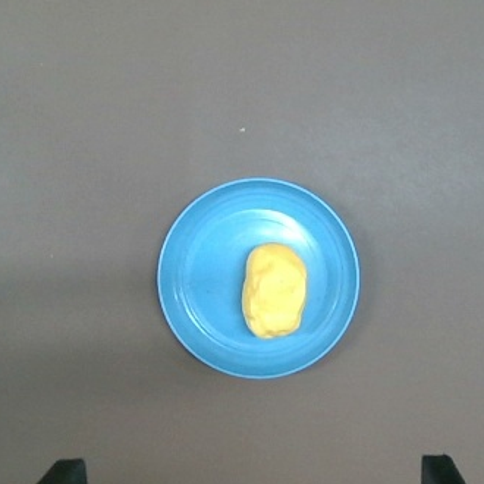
At full length, the smooth yellow-orange lumpy potato measures close to 8.9 centimetres.
Measured across, the smooth yellow-orange lumpy potato comes to 5.9 centimetres.
